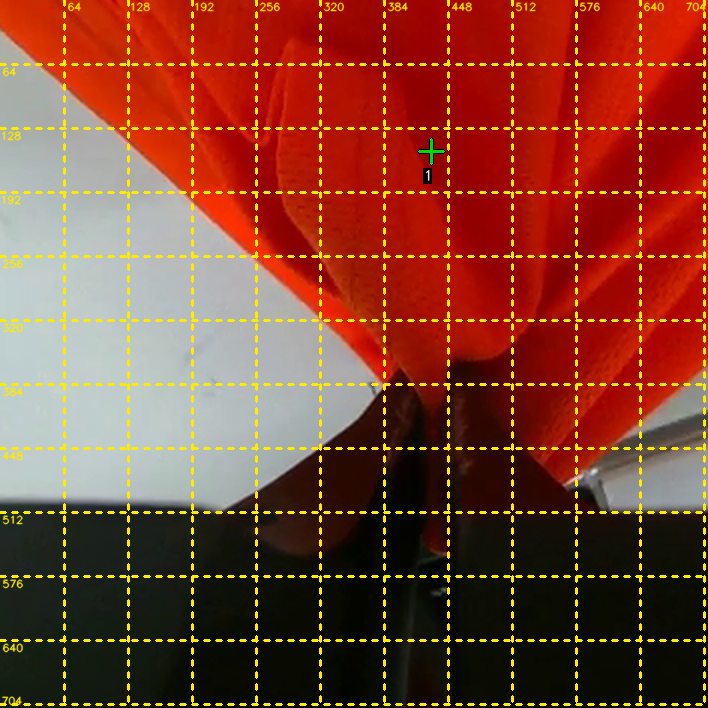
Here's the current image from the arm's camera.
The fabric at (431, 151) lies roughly 0.042 m from the fingertips.
